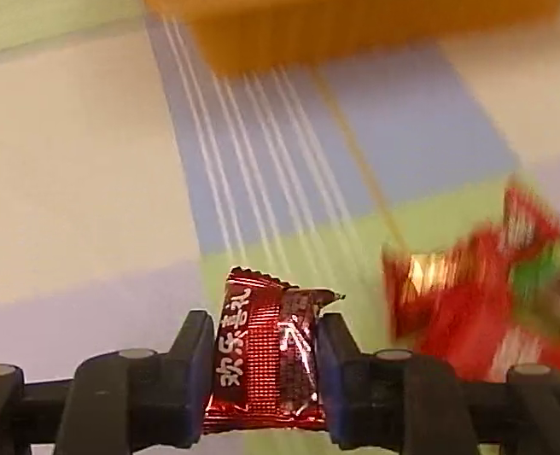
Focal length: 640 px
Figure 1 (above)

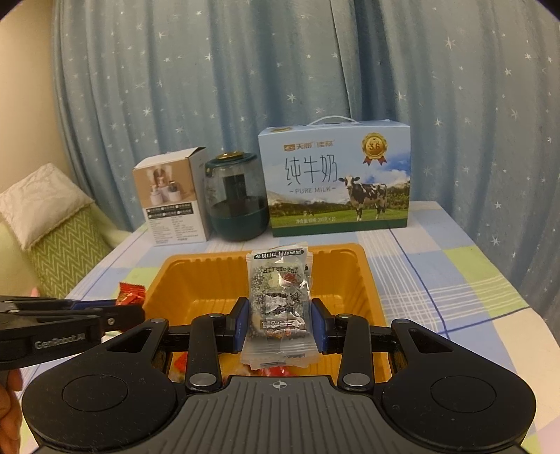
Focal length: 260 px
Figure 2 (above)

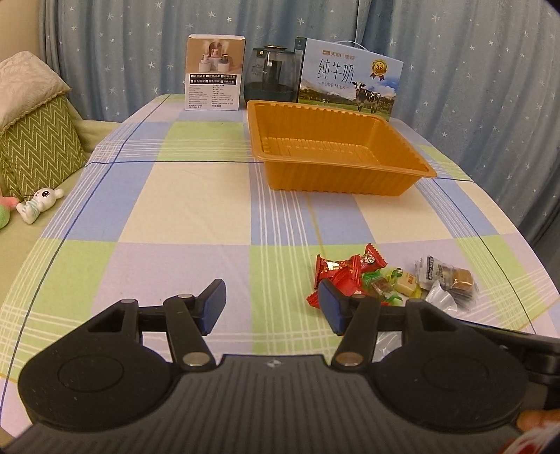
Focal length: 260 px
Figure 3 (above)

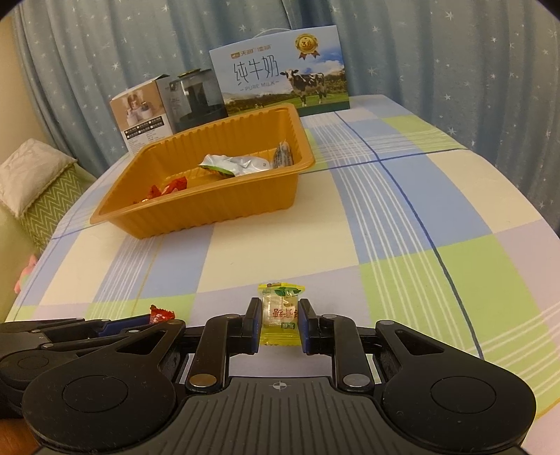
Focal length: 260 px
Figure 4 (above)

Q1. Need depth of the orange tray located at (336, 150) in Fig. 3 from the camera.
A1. approximately 46.6cm

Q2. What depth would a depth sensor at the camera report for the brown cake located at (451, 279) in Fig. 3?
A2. approximately 22.5cm

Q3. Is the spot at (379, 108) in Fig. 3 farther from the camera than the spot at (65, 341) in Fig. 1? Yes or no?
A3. yes

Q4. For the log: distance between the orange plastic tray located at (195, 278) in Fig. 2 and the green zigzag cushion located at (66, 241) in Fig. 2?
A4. approximately 96.5cm

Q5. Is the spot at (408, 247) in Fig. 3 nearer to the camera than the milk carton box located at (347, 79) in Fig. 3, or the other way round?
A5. the spot at (408, 247) in Fig. 3

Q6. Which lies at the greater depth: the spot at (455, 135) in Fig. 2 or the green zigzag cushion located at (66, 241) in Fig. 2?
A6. the green zigzag cushion located at (66, 241) in Fig. 2

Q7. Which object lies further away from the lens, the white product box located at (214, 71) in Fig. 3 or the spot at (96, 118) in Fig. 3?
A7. the spot at (96, 118) in Fig. 3

